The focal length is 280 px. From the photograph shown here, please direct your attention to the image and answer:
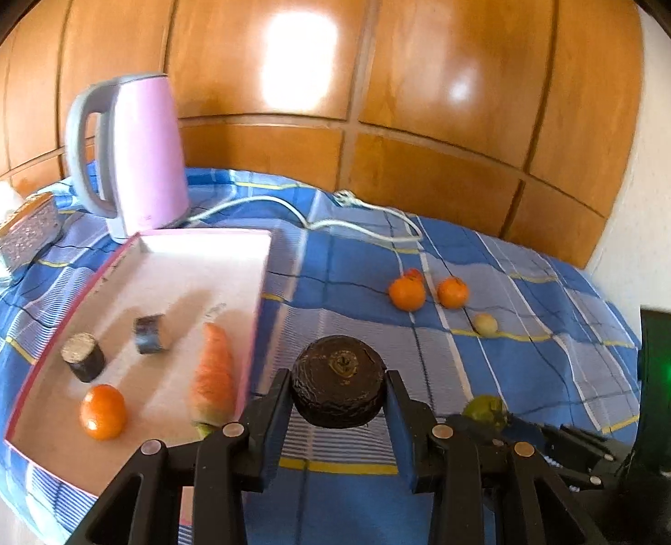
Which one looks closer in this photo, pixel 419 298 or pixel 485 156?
pixel 419 298

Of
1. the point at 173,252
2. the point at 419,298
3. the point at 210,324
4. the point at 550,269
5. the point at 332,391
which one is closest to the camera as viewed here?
the point at 332,391

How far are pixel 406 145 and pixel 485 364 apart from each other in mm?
411

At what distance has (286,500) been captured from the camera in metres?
0.121

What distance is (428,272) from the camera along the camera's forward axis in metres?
0.368

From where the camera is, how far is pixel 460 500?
43 millimetres

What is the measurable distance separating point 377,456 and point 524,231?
2.075ft

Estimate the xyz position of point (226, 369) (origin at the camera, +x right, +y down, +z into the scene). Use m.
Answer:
(-0.072, 0.062, 0.167)

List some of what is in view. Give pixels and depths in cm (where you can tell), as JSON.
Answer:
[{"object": "carrot", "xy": [214, 373], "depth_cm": 15.8}, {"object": "pink kettle", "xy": [143, 154], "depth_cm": 27.9}, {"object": "blue checked cloth", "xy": [348, 510], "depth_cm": 12.0}, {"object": "pink tray", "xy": [266, 268]}]

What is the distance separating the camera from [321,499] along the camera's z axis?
0.410 ft

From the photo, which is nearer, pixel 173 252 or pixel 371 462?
pixel 371 462

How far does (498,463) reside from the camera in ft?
0.190

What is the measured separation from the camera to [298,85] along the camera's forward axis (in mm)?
423

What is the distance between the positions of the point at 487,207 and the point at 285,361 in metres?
0.541

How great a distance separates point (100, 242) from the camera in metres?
0.324

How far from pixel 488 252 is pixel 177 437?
526 mm

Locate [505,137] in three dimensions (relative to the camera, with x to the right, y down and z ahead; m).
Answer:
(0.345, -0.289, 0.452)

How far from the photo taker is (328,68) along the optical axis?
40.5 cm
